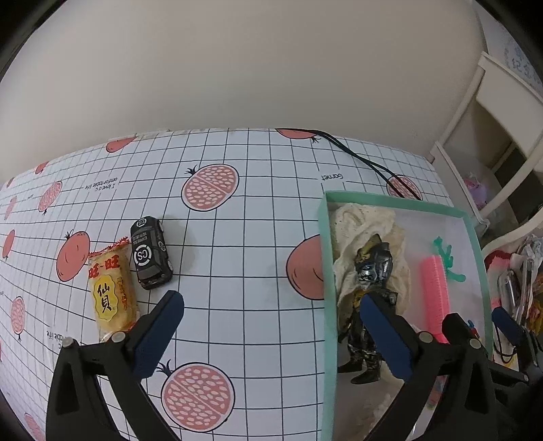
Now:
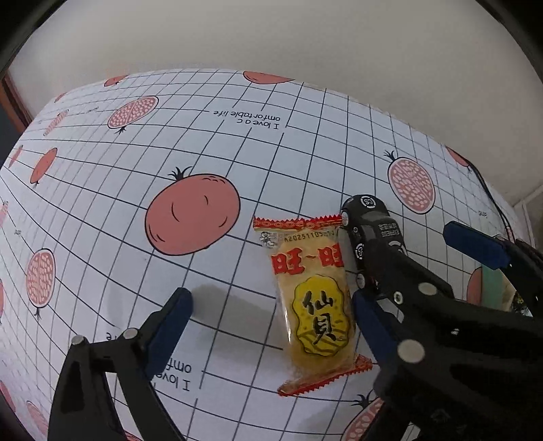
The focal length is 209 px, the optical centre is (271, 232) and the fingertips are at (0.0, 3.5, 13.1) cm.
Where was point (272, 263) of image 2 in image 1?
[88, 272]
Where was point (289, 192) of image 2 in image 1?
[111, 230]
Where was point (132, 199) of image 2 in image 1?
[51, 256]
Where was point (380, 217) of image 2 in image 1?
[141, 229]
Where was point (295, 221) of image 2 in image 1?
[107, 248]
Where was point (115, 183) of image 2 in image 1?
[44, 248]
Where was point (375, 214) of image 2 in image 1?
[141, 230]
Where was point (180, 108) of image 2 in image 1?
[71, 188]
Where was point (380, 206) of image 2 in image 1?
[149, 222]
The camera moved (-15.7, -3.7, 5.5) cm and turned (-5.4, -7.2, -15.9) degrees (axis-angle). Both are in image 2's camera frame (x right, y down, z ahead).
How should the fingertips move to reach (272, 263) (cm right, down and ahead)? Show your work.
Same point in image 1: (88, 272)
Lens distortion: too large to triangulate
Estimated depth ≈ 10.5 cm
Right of the camera = (x − centre x) × depth ÷ focal length = (272 − 271) × 10.5 ÷ 209 = 0.1 cm
Down from the camera = (y − centre y) × depth ÷ focal length = (263 − 232) × 10.5 ÷ 209 = 1.6 cm
Offset = (right, down, depth) − fingertips = (0.1, 1.6, 10.5) − (0.0, 3.5, 13.1) = (0.1, -1.9, -2.6) cm
Between the fingers? no
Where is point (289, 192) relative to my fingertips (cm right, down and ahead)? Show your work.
Same point in image 1: (111, 230)
Lens distortion: too large to triangulate
Estimated depth ≈ 14.4 cm
Right of the camera = (x − centre x) × depth ÷ focal length = (289 − 271) × 14.4 ÷ 209 = 1.2 cm
Down from the camera = (y − centre y) × depth ÷ focal length = (192 − 232) × 14.4 ÷ 209 = -2.8 cm
Offset = (right, down, depth) − fingertips = (1.2, -2.8, 14.4) − (0.0, 3.5, 13.1) = (1.2, -6.3, 1.3) cm
Between the fingers? no
